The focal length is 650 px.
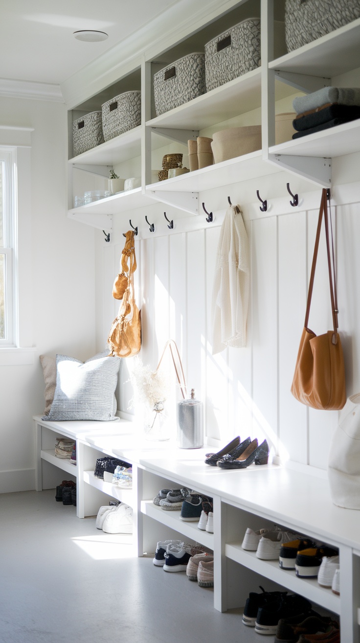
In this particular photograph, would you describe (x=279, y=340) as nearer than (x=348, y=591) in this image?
No

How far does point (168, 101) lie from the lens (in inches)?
128

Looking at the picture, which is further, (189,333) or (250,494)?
(189,333)

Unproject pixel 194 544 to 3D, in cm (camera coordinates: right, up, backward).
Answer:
(7, -114, -333)

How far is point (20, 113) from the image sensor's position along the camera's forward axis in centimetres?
456

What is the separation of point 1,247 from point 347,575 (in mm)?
3425

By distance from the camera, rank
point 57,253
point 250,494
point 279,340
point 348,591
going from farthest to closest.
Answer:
1. point 57,253
2. point 279,340
3. point 250,494
4. point 348,591

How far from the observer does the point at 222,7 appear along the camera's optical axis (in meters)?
2.82

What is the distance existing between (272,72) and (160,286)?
175cm

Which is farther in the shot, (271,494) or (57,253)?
(57,253)

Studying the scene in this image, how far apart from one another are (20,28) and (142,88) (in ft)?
2.35

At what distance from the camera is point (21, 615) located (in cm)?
264

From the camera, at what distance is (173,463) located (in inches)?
123

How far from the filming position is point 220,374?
3455 mm

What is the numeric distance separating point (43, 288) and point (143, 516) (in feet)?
6.64

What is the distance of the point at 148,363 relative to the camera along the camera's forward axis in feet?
13.7

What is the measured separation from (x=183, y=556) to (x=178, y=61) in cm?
237

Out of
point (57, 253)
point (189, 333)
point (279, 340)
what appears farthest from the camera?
point (57, 253)

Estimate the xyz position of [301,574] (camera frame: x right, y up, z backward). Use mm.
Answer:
(413, -859, -2217)

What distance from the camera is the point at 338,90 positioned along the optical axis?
7.39 feet

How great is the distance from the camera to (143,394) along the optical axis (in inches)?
146

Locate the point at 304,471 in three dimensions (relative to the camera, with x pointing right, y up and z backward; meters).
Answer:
(0.55, -0.66, -2.86)

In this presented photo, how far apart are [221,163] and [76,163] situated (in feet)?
6.45
